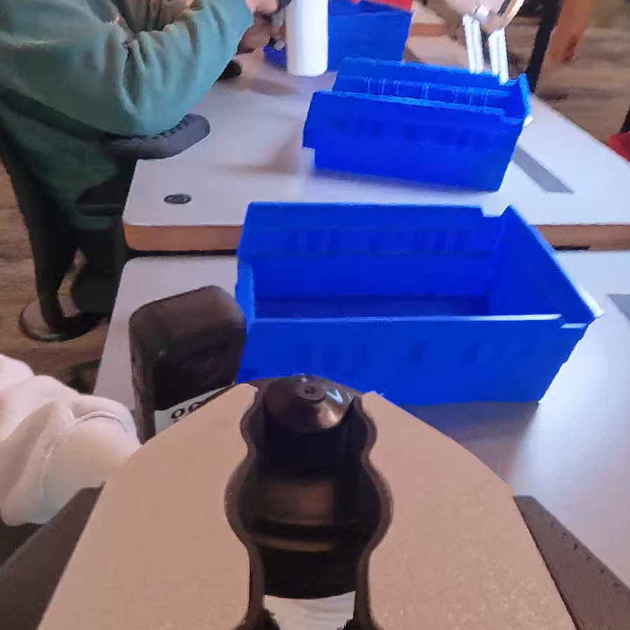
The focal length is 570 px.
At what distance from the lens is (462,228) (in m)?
0.642

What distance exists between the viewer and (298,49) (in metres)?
1.245

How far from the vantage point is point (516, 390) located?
0.513 m

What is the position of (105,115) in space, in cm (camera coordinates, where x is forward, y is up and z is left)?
(89.2, 26.8, 30.6)

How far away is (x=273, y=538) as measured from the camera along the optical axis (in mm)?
113

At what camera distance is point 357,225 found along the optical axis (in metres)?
0.628

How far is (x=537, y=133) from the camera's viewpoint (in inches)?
42.82

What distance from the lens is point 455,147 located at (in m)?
0.822

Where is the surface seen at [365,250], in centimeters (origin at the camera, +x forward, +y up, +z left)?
(64.0, 5.8, -5.2)

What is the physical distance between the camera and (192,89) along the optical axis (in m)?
0.912

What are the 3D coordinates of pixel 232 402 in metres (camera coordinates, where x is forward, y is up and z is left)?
(0.117, -0.020, 0.018)

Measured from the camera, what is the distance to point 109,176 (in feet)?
3.309
